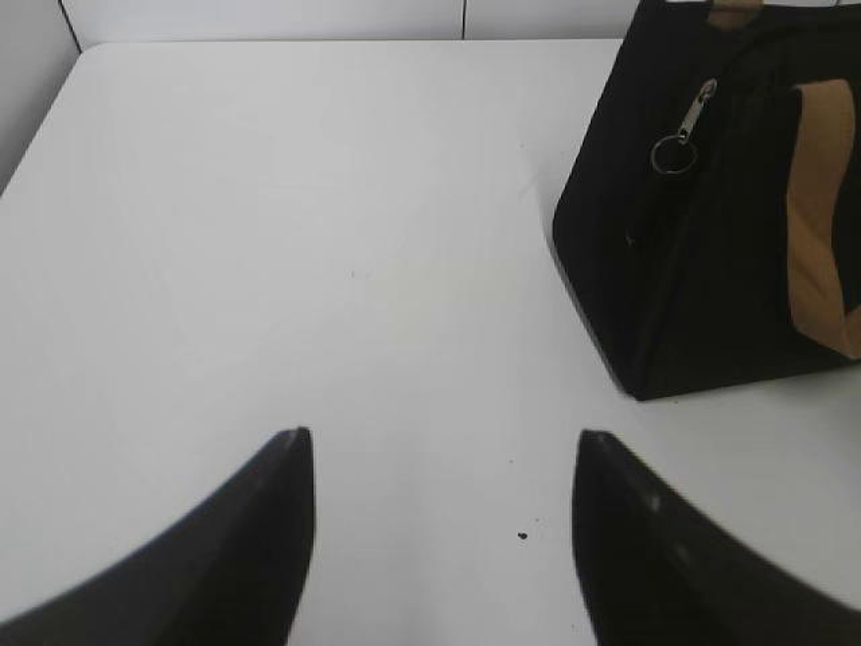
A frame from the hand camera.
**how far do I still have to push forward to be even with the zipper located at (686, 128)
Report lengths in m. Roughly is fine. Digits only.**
0.25

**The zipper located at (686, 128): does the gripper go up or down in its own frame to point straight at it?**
up

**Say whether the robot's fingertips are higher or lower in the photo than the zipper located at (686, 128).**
lower

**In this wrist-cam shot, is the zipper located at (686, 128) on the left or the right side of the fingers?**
right

